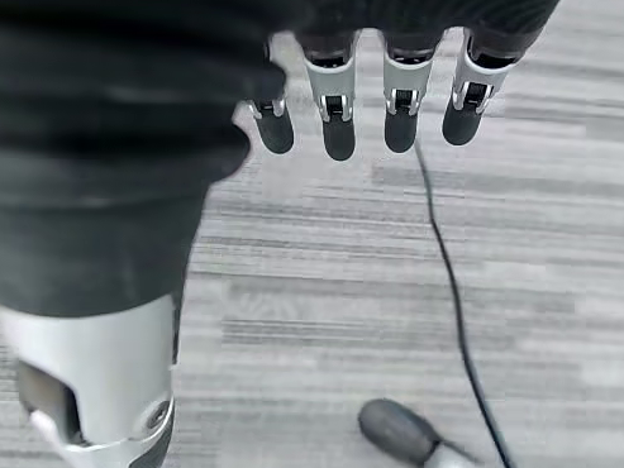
Could you estimate how far pixel <334, 176> is from the camera in cm? Round it. Digits only. 62
Pixel <498, 309> — depth in cm? Round it. Digits only. 58
Estimate how far pixel <25, 273> lies from pixel <18, 149> in the physical scene. Use cm. Round it. Digits only. 2
Any idea how far pixel <334, 176> is from pixel <213, 180> in cm? Round it. Digits only. 56
